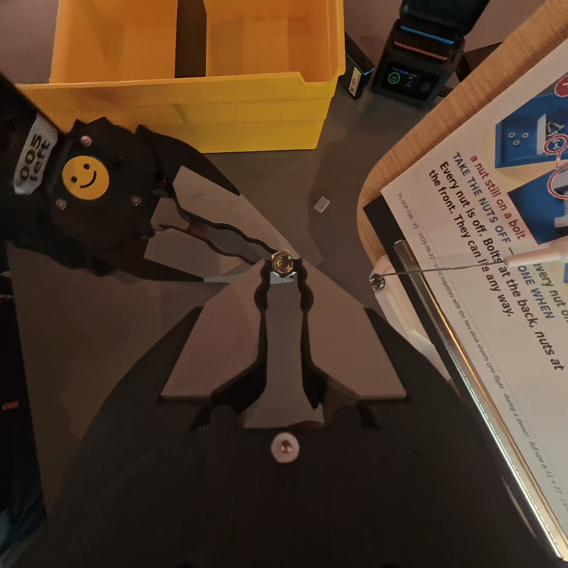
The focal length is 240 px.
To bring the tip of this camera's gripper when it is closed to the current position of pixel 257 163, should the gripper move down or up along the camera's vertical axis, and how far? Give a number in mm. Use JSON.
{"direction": "up", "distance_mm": 132}

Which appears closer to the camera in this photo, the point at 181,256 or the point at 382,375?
the point at 382,375

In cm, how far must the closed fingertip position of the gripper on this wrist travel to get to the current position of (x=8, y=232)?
26.5

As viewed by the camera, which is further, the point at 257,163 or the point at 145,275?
the point at 257,163

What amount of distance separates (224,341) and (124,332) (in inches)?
9.64

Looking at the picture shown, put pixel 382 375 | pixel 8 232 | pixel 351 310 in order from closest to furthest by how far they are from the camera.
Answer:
pixel 382 375 → pixel 351 310 → pixel 8 232

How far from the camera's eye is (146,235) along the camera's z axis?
16.0 cm

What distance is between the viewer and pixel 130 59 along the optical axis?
304mm

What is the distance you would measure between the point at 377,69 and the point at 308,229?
197 millimetres

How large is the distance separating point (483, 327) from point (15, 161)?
10.22 inches

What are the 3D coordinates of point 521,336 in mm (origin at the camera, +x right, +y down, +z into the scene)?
(131, 29, 131)

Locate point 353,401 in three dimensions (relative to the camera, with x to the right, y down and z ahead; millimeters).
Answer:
(18, 31, 63)

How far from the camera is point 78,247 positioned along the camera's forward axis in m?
0.244

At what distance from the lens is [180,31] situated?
0.739 ft

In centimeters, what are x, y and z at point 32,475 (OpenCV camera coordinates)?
(-33.2, 25.2, 31.4)

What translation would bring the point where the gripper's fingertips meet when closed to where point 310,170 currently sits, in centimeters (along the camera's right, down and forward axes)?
(3.2, -12.2, 13.2)

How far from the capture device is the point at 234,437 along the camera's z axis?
51mm

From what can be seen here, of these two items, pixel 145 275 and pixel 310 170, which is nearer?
pixel 145 275

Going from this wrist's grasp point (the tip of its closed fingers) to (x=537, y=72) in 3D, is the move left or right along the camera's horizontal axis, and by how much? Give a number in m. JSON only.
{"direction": "right", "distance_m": 0.107}

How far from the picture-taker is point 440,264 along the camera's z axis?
153 mm

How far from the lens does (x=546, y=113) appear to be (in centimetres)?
10.2

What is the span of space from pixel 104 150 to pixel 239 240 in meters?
0.147

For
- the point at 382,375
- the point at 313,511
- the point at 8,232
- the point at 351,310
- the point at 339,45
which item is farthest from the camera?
the point at 8,232

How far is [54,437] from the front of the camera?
9.91 inches

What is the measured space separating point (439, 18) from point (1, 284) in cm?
77.6

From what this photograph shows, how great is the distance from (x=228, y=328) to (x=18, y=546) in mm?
637

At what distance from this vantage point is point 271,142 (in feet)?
0.889
